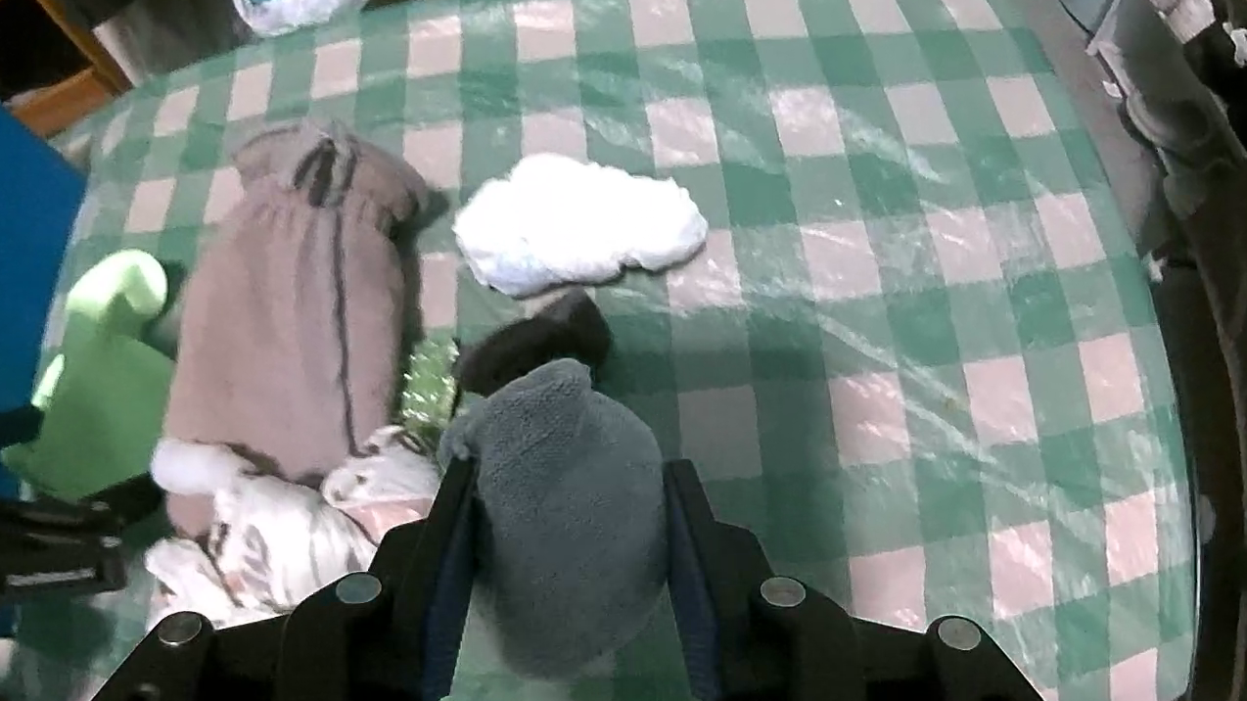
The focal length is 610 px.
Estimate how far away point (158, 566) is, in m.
0.162
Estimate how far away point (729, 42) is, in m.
0.270
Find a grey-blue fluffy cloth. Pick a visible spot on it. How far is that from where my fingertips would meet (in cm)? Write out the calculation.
Where the fingertips would meet: pixel (575, 493), depth ≈ 12.9 cm
Grey-blue fluffy cloth: pixel (566, 495), depth ≈ 10.3 cm
Ahead = object depth - fingertip depth = 10.3 - 12.9 = -2.6 cm
Right of the fingertips ≈ -0.2 cm
Down from the fingertips ≈ -0.7 cm
Straight-line distance = sqrt(ahead^2 + right^2 + down^2) = sqrt((-2.6)^2 + (-0.2)^2 + (-0.7)^2) = 2.7 cm
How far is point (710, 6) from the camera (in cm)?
27.3
